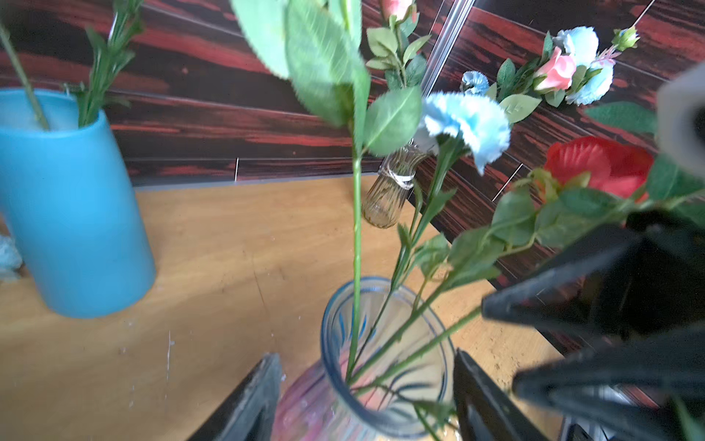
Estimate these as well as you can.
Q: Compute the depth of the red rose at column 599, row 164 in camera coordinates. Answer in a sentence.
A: The red rose at column 599, row 164 sits 17.9 cm from the camera.
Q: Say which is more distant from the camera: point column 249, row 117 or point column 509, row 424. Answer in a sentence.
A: For point column 249, row 117 versus point column 509, row 424, the deeper object is point column 249, row 117.
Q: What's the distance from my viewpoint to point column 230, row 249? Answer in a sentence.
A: The scene depth at point column 230, row 249 is 41.7 cm.
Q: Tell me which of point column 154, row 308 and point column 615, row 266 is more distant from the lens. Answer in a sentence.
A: Of point column 154, row 308 and point column 615, row 266, the more distant from the viewpoint is point column 154, row 308.
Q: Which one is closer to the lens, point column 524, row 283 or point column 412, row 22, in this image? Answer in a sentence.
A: In this photo, of point column 524, row 283 and point column 412, row 22, the one closer to the camera is point column 524, row 283.
